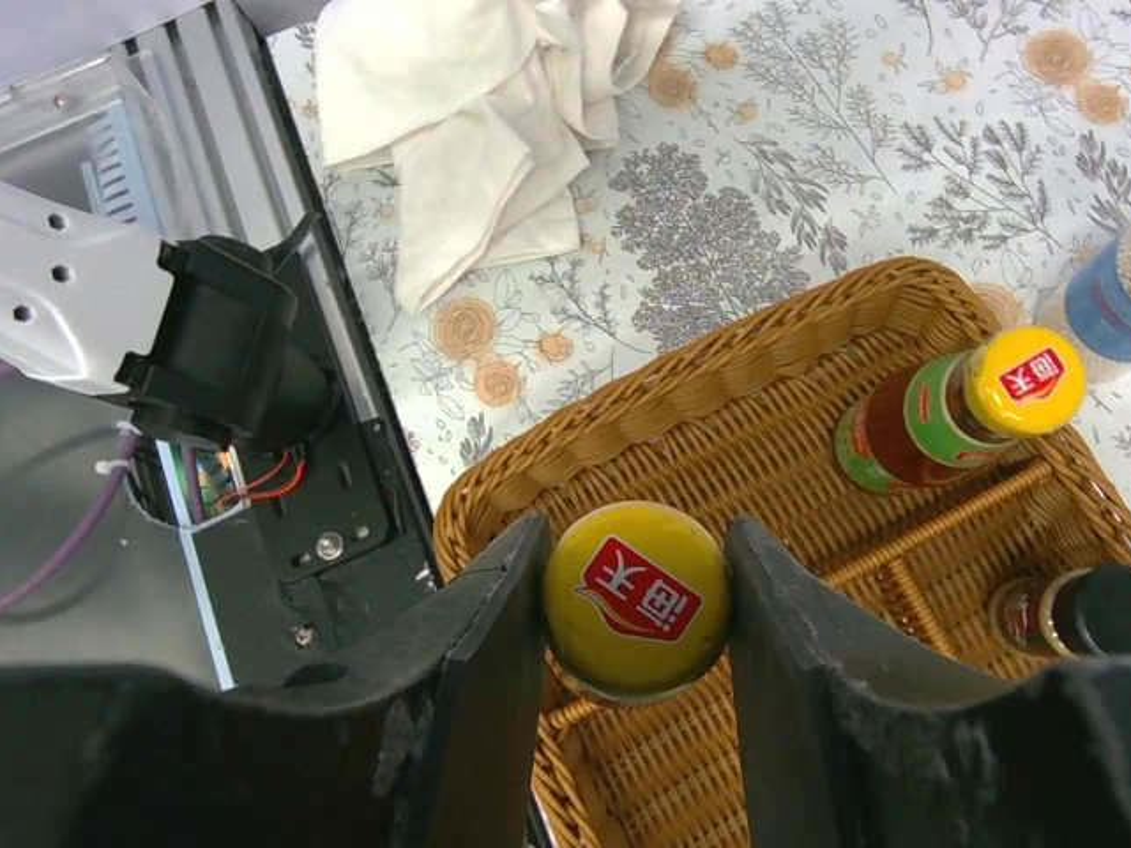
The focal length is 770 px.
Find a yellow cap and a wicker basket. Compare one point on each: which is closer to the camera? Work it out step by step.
Yellow cap: pixel (1027, 378), depth ≈ 22.4 cm
Wicker basket: pixel (698, 437), depth ≈ 42.1 cm
Compare the depths: 22.4 < 42.1
Closer to the camera: yellow cap
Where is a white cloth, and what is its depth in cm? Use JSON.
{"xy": [470, 87], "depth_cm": 43.1}
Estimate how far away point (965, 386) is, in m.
0.23
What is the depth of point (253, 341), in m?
0.33
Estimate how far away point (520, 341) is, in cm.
45.1
